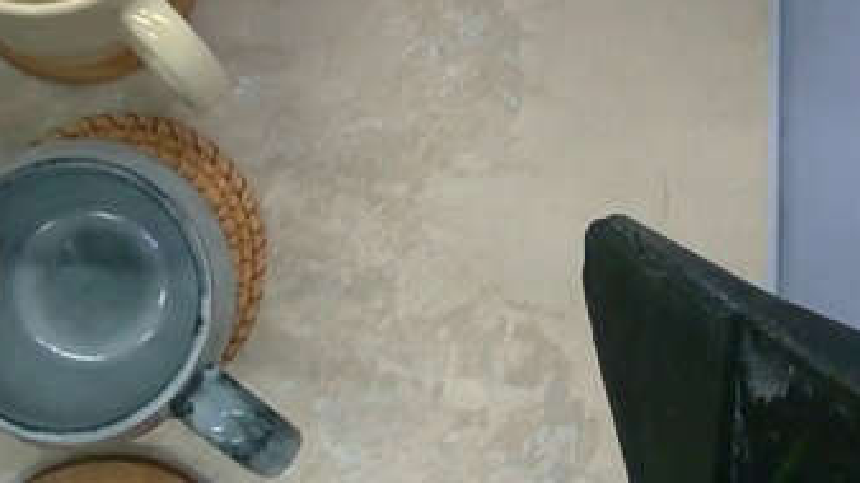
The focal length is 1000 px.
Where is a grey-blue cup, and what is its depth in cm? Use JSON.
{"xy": [113, 319], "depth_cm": 35.7}
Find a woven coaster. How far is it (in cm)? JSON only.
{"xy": [108, 67], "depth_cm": 37.4}
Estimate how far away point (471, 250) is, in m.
0.39
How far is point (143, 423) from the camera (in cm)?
28.0
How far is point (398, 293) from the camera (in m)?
0.39
